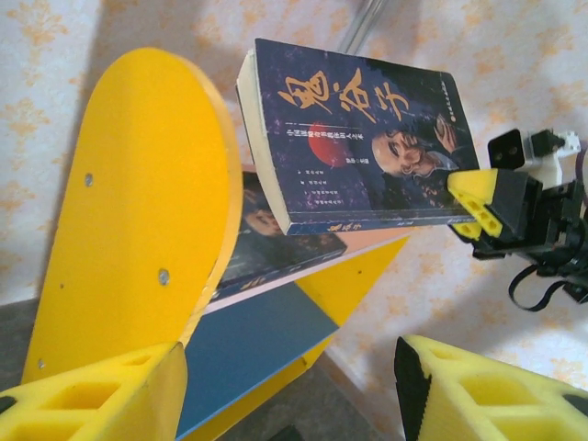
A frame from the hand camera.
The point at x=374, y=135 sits 0.30 meters from the camera.
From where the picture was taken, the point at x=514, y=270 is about 0.65 meters away.
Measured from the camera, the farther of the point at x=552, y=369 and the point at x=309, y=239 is the point at x=552, y=369.
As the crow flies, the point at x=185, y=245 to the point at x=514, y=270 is 0.63 meters.
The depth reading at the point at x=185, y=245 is 0.25 meters.
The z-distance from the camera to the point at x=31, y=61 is 0.43 meters.
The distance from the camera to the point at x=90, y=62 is 0.47 meters.
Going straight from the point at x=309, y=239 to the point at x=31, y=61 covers 0.39 meters.
